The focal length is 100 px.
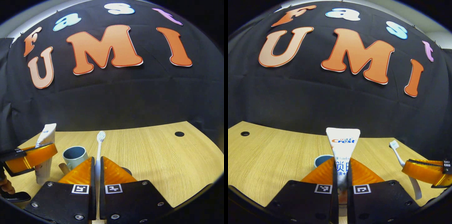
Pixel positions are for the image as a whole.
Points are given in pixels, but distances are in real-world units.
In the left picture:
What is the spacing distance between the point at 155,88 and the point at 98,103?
309 mm

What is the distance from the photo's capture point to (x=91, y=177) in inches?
3.35

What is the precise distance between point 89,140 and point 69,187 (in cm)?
43.0

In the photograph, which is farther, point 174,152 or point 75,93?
point 75,93

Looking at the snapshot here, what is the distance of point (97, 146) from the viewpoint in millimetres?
410

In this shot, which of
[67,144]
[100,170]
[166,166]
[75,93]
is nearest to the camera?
[100,170]

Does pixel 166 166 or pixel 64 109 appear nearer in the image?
pixel 166 166

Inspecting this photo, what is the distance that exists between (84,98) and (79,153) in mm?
344

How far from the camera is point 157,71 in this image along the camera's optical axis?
0.417 m

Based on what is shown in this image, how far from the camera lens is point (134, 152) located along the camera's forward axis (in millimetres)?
352

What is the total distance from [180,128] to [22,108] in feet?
3.535

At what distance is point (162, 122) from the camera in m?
0.527

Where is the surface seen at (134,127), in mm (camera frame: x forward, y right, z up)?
(556, 133, -98)

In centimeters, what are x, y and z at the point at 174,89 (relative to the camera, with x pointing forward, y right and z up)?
(43.8, 33.5, 13.1)

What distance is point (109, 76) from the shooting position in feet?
1.500

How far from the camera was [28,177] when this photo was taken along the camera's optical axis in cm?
18.1

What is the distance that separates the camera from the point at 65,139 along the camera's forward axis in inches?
19.39
